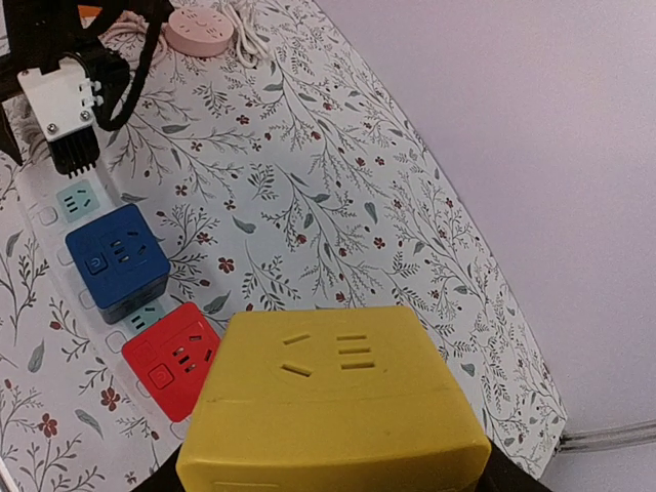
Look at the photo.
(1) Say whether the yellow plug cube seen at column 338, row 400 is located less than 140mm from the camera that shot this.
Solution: Yes.
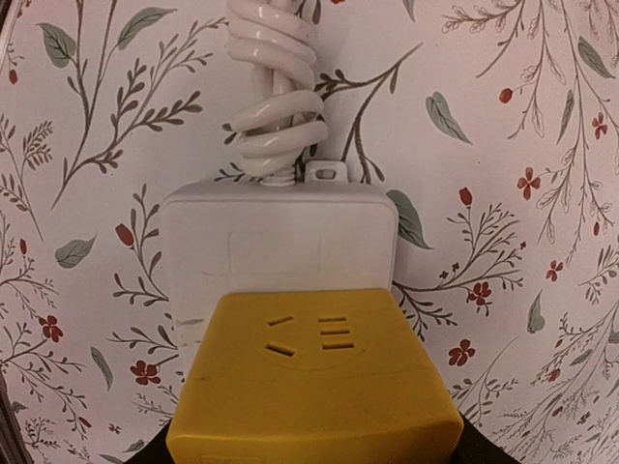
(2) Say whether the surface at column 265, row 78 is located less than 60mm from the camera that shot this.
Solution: No.
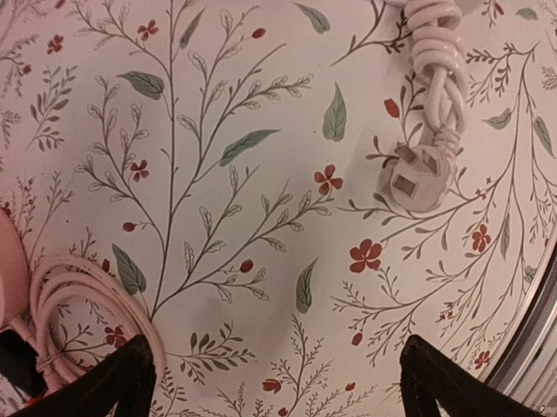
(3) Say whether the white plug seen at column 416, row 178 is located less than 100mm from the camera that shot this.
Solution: No.
